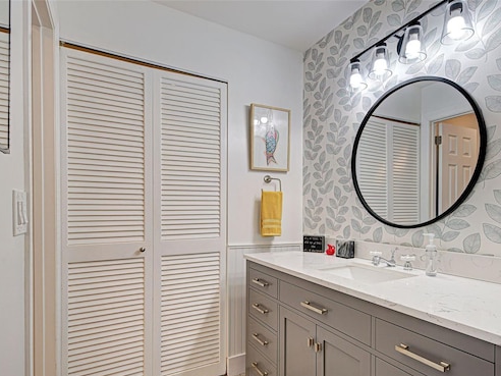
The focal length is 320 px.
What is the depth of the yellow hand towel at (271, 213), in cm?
237.7
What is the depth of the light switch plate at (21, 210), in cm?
89.2
